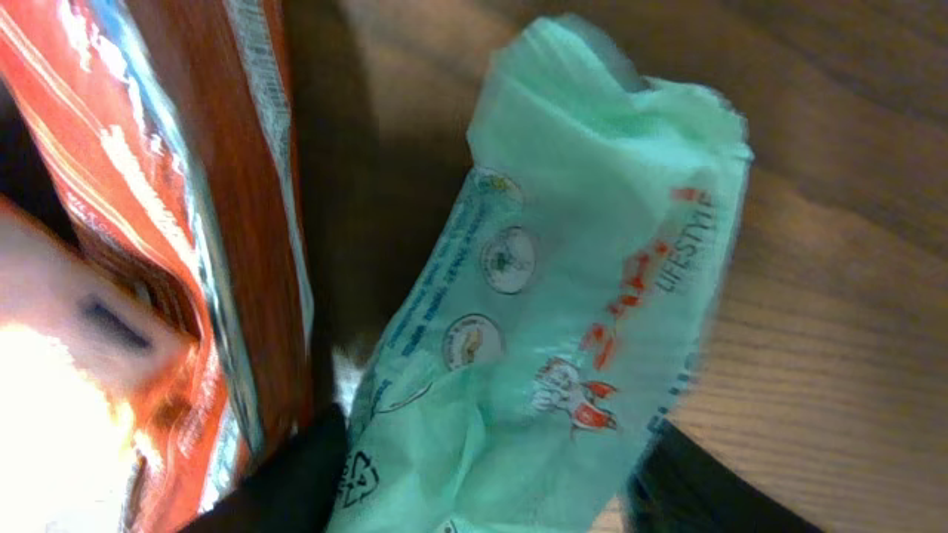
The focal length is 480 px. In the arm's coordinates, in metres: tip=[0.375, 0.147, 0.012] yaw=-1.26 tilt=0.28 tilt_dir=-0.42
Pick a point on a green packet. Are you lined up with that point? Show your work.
Green packet: pixel (562, 296)
Spot straight below the gripper: (468, 440)
Error right in the picture ≈ 0.013 m
Error up in the picture ≈ 0.033 m
Picture right, in the arm's axes = (cos(yaw), sin(yaw)) = (cos(-1.26), sin(-1.26)) = (0.306, -0.952)
Picture up, in the arm's axes = (-sin(yaw), cos(yaw)) = (0.952, 0.306)
Move = error right × picture right + error up × picture up = 0.013 × (0.306, -0.952) + 0.033 × (0.952, 0.306) = (0.035, -0.002) m
New position = tip + move = (0.375, 0.147) + (0.035, -0.002) = (0.410, 0.145) m
Length of the move = √(0.035² + (-0.002)²) = 0.035 m
Lined up (within 0.02 m)? 0.035 ≥ 0.02, so no
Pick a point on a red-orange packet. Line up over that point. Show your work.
Red-orange packet: pixel (222, 222)
Spot straight below the gripper: (468, 440)
Error right in the picture ≈ -0.034 m
Error up in the picture ≈ 0.047 m
Picture right, in the arm's axes = (cos(yaw), sin(yaw)) = (cos(-1.26), sin(-1.26)) = (0.306, -0.952)
Picture up, in the arm's axes = (-sin(yaw), cos(yaw)) = (0.952, 0.306)
Move = error right × picture right + error up × picture up = -0.034 × (0.306, -0.952) + 0.047 × (0.952, 0.306) = (0.034, 0.047) m
New position = tip + move = (0.375, 0.147) + (0.034, 0.047) = (0.409, 0.194) m
Length of the move = √(0.034² + 0.047²) = 0.058 m
Lined up before moving (within 0.02 m)? 0.058 ≥ 0.02, so no
